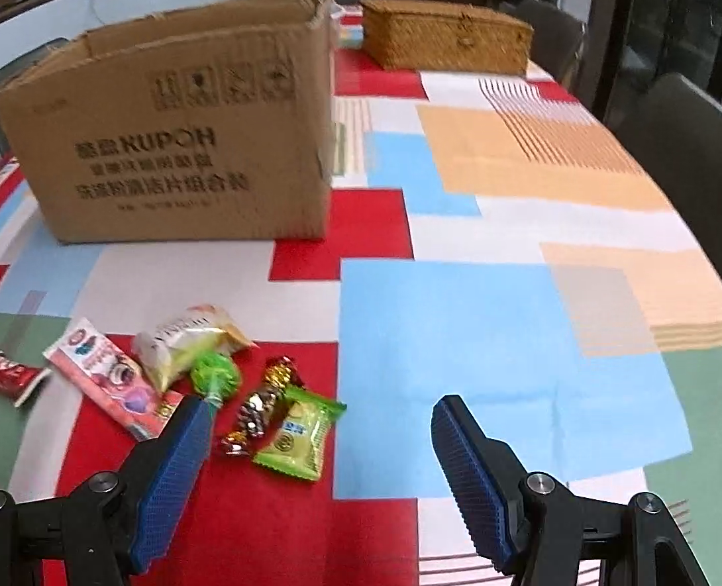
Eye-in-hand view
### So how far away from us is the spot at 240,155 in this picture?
22.3 centimeters

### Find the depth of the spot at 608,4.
122.7 centimeters

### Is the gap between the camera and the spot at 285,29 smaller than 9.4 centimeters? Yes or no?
No

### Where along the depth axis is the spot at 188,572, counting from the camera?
14.0 centimeters

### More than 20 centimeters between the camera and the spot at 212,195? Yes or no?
Yes

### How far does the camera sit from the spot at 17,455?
16.1 centimeters

